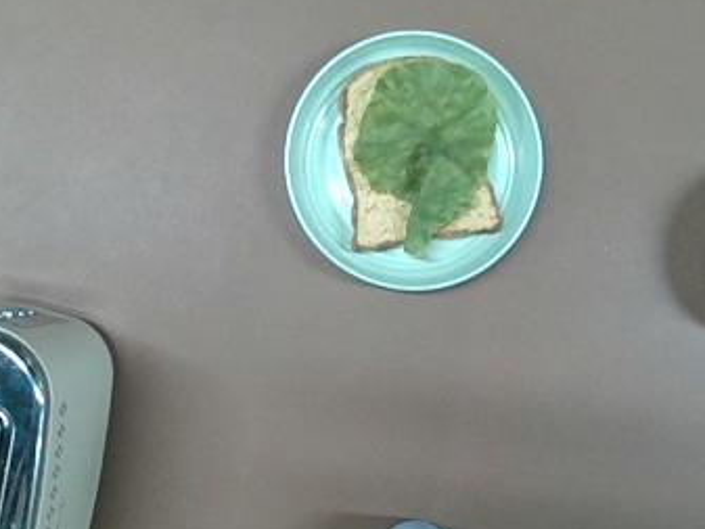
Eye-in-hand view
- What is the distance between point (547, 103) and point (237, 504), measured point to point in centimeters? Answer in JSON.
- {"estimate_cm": 41.0}
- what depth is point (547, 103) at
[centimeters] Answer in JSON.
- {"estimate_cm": 66.6}
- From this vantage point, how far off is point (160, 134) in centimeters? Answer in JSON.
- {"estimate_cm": 64.9}
